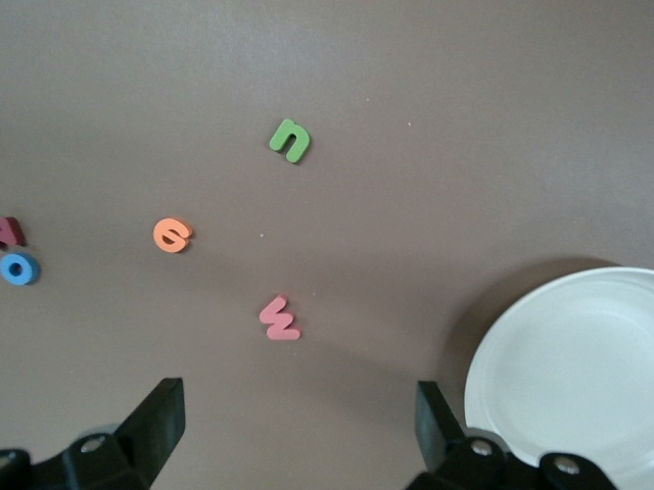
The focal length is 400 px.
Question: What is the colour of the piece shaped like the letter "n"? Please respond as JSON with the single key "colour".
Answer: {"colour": "green"}

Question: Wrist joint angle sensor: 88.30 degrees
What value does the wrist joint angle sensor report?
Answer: 88.30 degrees

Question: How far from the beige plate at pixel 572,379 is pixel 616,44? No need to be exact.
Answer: About 241 mm

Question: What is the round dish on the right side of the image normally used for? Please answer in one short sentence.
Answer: It is normally used for holding or serving food.

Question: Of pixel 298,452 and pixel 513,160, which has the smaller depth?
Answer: Pixel 513,160

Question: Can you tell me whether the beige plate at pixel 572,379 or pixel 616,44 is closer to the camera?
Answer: Pixel 616,44

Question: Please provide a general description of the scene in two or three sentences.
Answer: Several small, colourful character-shaped pieces are scattered across a plain greyish-brown surface. A round, pale dish is partly visible at the right side of the view. The dark jaws of a gripper extend into the image from the bottom edge.

